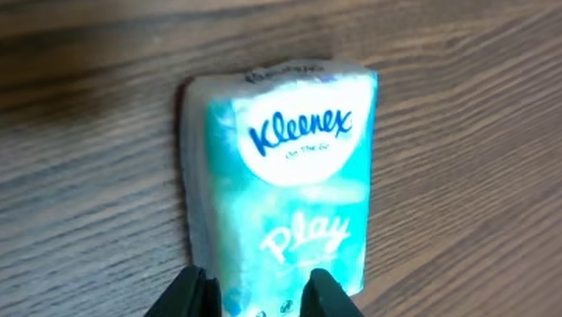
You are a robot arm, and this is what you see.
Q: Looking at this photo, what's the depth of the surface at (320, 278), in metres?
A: 0.088 m
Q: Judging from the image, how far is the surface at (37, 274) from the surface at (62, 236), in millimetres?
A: 13 mm
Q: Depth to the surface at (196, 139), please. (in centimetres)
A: 11.8 cm
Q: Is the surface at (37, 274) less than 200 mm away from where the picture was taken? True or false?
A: true
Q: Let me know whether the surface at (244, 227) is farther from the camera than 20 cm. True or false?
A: false
